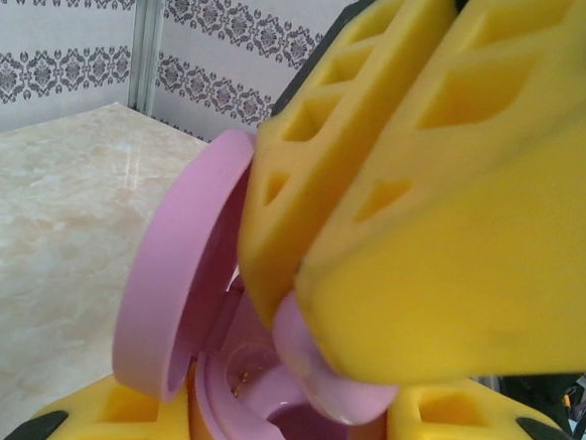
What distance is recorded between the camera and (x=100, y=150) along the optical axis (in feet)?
2.00

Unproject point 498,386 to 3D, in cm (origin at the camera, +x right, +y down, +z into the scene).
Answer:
(23.3, 18.8, 44.3)

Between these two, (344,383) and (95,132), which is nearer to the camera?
(344,383)

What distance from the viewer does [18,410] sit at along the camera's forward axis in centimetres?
27.8

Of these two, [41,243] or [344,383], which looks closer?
[344,383]

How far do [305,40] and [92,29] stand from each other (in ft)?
1.19

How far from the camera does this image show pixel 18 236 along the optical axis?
0.41 m

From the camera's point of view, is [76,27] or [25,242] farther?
[76,27]

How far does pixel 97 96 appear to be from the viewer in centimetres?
73.5

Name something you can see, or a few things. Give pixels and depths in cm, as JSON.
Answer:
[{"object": "pink charging case", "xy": [220, 396], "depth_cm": 7.0}]

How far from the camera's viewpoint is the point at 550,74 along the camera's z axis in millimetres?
37

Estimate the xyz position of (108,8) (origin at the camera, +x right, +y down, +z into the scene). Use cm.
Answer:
(-31.8, -36.4, 67.7)

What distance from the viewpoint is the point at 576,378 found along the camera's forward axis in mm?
456

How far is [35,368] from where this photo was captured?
0.31 metres

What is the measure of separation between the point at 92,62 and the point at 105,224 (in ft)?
1.24

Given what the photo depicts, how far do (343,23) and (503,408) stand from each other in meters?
0.08

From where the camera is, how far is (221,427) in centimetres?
6.7

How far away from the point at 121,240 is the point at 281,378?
42.8 centimetres
